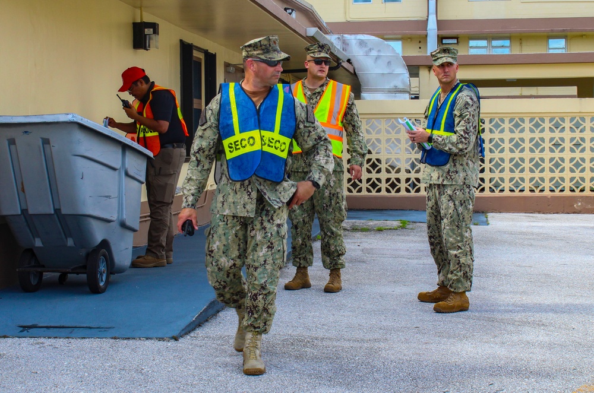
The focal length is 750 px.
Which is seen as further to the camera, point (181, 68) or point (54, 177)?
point (181, 68)

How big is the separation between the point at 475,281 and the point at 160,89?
3410mm

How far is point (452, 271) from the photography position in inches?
215

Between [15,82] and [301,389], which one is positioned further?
[15,82]

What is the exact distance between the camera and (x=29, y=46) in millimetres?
6414

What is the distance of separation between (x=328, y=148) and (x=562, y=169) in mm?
10280

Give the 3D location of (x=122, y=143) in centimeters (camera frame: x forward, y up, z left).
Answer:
(597, 42, 140)

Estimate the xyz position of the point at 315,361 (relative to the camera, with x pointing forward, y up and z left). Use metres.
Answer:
(4.19, -0.93, -0.10)

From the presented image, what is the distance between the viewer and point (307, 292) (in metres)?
6.20

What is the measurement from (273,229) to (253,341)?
61cm

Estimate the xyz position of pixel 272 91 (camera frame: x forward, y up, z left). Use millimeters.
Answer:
(4125, 582, 136)

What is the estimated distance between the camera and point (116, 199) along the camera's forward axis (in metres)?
5.94

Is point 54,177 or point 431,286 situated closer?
point 54,177

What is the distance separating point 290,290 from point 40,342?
7.70 feet

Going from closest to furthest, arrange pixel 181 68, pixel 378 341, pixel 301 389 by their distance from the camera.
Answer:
1. pixel 301 389
2. pixel 378 341
3. pixel 181 68

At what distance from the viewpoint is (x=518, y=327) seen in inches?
198

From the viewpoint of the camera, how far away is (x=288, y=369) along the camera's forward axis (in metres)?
4.04

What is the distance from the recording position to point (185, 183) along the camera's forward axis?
13.4ft

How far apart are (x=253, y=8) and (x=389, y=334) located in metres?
5.13

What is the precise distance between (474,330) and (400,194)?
28.8ft

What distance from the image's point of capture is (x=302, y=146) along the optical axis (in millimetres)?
4238

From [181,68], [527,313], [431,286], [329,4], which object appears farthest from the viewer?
[329,4]

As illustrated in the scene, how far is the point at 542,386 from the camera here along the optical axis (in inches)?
148
